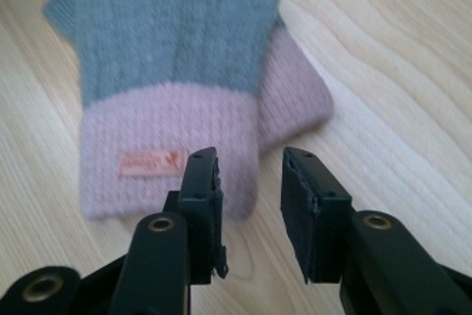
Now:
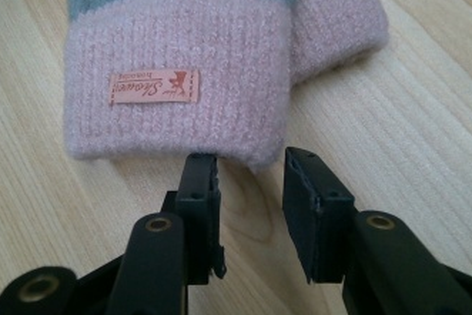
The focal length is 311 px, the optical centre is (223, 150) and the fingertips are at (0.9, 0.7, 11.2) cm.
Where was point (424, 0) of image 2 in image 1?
[361, 79]
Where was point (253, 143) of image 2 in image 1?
[231, 205]
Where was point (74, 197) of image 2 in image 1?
[87, 249]
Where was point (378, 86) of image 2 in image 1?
[331, 147]
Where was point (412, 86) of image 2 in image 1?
[357, 146]
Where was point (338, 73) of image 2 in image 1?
[299, 138]
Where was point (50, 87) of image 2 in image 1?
[65, 157]
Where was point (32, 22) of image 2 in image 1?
[48, 102]
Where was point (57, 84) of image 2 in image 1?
[71, 155]
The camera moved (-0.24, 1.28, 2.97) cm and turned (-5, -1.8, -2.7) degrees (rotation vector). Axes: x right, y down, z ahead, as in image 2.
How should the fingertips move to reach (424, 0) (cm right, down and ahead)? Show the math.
Same point in image 1: (361, 79)
Lens distortion: small
With the camera's turn undone = (361, 79) rotated by (5, 1.8, 2.7) degrees = (380, 56)
Parallax in y = 56 - 0 = 56 px
Pixels from centre = 56 - 150 = -94 px
Depth = (focal length × move down - pixels from centre × move ahead) / parallax = (311 × 1.28 - (-94) × 2.97) / 56 = (398.08 - (-279.18)) / 56 = 677.26 / 56 = 12.1 cm
Right of the camera = (x - centre x) × depth / focal length = (424 - 223) × 12.1 / 311 = 7.8 cm
Down from the camera = (y - centre y) × depth / focal length = (0 - 150) × 12.1 / 311 = -5.8 cm
From the fingertips = (right, down, depth) - fingertips = (7.8, -5.8, 12.1) - (0.9, 0.7, 11.2) = (6.9, -6.5, 0.9) cm
Between the fingers? no
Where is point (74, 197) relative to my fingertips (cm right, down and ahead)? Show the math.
Same point in image 1: (87, 249)
Lens distortion: small
With the camera's turn undone = (87, 249) rotated by (5, 1.8, 2.7) degrees = (98, 213)
Parallax in x = 98 - 74 = 24 px
Pixels from centre = 98 - 223 = -125 px
Depth = (focal length × move right - pixels from centre × move ahead) / parallax = (311 × (-0.24) - (-125) × 2.97) / 24 = (-74.64 - (-371.25)) / 24 = 296.61 / 24 = 12.4 cm
Right of the camera = (x - centre x) × depth / focal length = (74 - 223) × 12.4 / 311 = -5.9 cm
Down from the camera = (y - centre y) × depth / focal length = (197 - 150) × 12.4 / 311 = 1.9 cm
From the fingertips = (right, down, depth) - fingertips = (-5.9, 1.9, 12.4) - (0.9, 0.7, 11.2) = (-6.8, 1.2, 1.2) cm
Between the fingers? no
